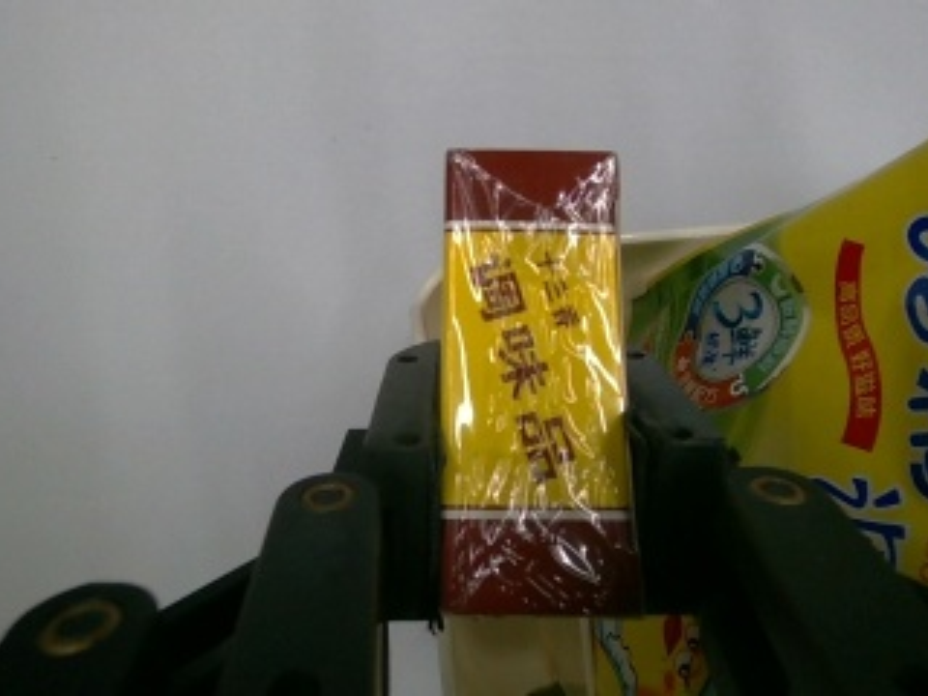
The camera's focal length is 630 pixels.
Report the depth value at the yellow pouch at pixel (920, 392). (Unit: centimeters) approximately 8.5 cm
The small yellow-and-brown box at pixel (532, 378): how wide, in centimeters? approximately 2.5 cm
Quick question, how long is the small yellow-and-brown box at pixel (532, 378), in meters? approximately 0.063 m
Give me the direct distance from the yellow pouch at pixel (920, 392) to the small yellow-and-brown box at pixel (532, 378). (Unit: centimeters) approximately 5.3 cm
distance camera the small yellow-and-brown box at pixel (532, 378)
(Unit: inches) approximately 3.4 in
